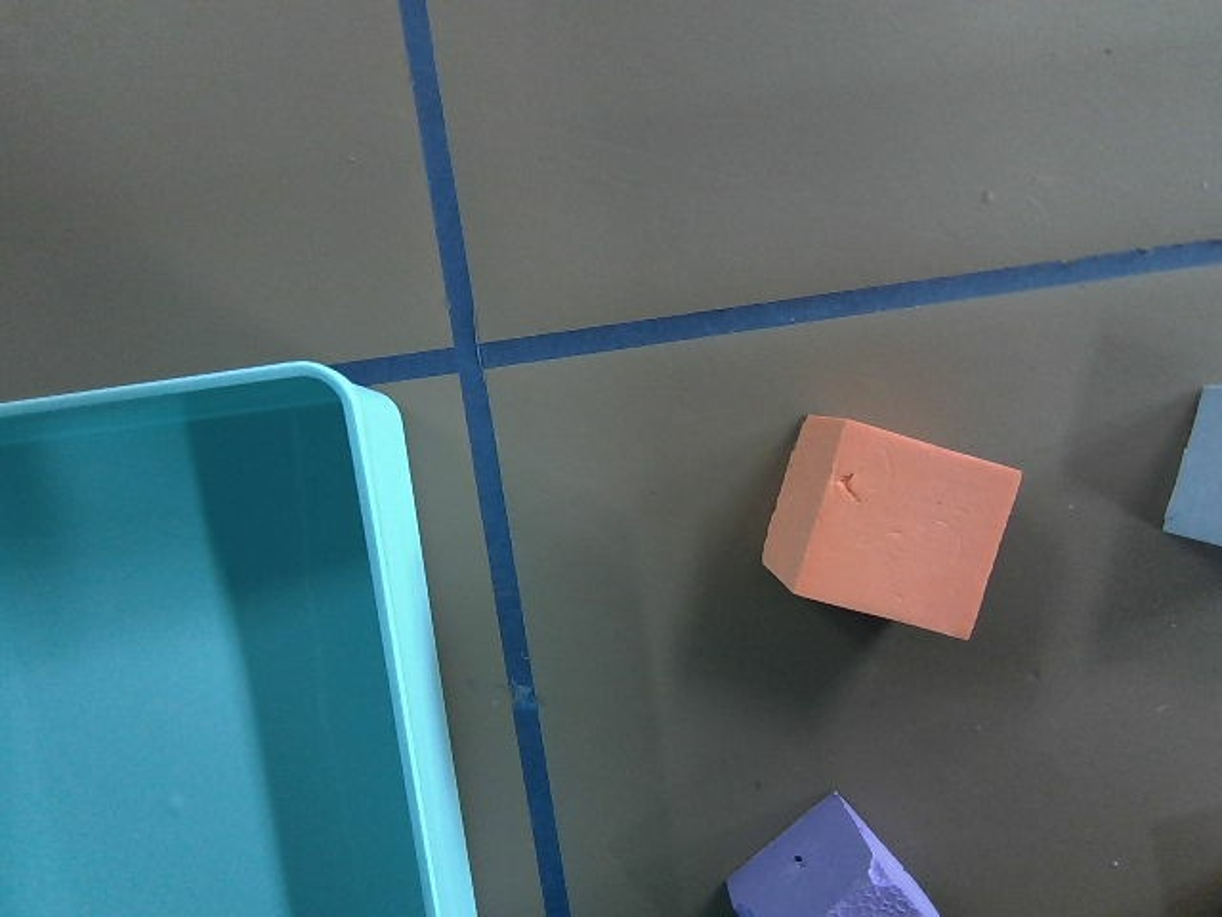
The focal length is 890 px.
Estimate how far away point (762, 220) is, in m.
0.34
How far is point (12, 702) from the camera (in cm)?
34.3
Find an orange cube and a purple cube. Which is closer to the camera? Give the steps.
Orange cube: at (888, 520), depth ≈ 29.4 cm
Purple cube: at (825, 868), depth ≈ 33.0 cm
Compare the depths: 29.4 < 33.0
Closer: orange cube
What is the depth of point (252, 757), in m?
0.35
